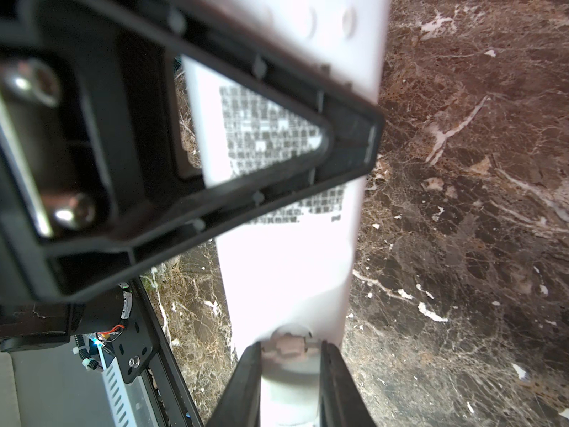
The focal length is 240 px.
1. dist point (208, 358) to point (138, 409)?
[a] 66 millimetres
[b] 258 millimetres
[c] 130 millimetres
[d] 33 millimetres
[c]
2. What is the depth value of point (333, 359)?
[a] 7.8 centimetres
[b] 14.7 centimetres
[a]
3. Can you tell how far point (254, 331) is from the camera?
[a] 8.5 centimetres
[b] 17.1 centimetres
[a]
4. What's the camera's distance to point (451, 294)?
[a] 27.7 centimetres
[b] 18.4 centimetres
[b]
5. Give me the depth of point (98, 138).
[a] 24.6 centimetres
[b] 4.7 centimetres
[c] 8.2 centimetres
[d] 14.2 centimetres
[b]
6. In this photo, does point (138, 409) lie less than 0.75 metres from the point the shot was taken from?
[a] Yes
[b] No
[a]
